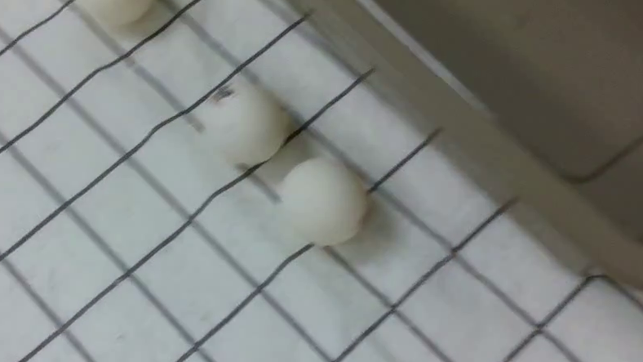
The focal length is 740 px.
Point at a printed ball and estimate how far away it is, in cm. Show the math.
Pixel: (244, 123)
Edge pixels: (214, 91), (273, 154)
Size in pixels = sqrt((273 - 214)**2 + (154 - 91)**2) = 86 px
Actual size ~ 4.0 cm
Distance = focal length * actual size / size in pixels = 740 * 4.0 / 86 = 34.4 cm
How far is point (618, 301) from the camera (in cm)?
32.5
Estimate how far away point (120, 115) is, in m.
0.38
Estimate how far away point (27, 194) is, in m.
0.36
